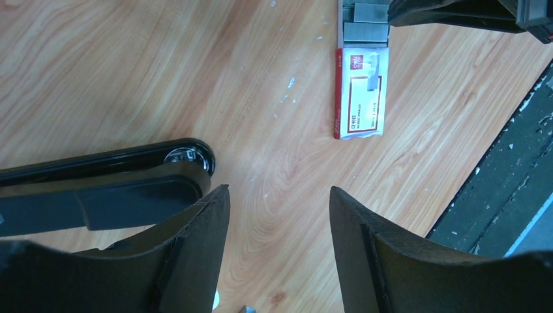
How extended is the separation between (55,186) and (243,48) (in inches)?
5.47

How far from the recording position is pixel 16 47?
0.16 meters

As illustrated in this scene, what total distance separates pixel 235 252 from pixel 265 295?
5.9cm

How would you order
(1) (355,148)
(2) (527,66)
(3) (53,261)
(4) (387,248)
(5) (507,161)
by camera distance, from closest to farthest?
(3) (53,261) < (4) (387,248) < (1) (355,148) < (2) (527,66) < (5) (507,161)

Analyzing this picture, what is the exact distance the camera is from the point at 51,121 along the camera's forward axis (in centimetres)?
17.6

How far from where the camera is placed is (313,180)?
0.785 feet

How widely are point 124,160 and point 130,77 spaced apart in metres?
0.05

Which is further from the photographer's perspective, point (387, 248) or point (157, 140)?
point (157, 140)

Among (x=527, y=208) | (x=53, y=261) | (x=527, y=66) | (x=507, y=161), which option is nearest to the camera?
(x=53, y=261)

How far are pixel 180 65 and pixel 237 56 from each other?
0.04 meters

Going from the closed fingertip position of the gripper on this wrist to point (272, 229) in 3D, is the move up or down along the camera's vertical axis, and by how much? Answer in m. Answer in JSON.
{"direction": "down", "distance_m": 0.044}

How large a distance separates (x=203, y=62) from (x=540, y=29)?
180mm

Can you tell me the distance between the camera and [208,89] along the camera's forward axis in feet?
0.64

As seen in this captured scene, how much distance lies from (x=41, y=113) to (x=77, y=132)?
0.070 ft

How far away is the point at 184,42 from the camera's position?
0.599 feet

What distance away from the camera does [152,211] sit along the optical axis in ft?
0.49

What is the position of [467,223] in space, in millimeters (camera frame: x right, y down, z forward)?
(202, 71, 303)

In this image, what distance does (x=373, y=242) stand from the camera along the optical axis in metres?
0.08

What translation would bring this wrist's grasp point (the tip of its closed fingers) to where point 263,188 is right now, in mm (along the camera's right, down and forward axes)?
(-13, 6, 80)

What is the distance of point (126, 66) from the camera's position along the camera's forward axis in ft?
0.58

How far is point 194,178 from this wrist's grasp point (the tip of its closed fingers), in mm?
46

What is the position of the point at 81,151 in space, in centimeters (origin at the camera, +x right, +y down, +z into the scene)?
(-13.3, -0.5, 18.5)

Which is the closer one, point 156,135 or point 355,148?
point 156,135

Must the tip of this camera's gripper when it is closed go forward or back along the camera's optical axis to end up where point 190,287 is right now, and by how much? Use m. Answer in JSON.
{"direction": "back", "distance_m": 0.067}

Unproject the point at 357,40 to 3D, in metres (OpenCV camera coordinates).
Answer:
(0.054, -0.086, 0.202)

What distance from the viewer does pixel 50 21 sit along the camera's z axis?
0.16 meters
